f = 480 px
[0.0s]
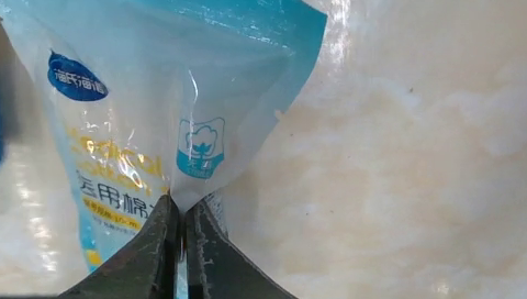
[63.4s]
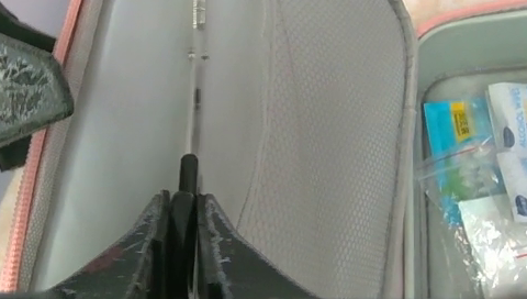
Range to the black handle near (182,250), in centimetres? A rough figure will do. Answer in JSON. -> {"estimate_cm": 12}
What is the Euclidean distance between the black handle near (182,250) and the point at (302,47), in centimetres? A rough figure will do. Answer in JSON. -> {"estimate_cm": 12}
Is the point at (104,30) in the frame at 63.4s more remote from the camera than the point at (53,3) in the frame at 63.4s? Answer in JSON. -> {"estimate": false}
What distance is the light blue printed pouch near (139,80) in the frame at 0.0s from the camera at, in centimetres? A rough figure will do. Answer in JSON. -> {"estimate_cm": 13}
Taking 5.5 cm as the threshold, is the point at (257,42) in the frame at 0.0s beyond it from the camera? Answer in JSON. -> {"estimate": true}
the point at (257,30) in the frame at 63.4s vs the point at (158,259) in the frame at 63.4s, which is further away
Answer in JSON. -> {"estimate": "point at (257,30) in the frame at 63.4s"}
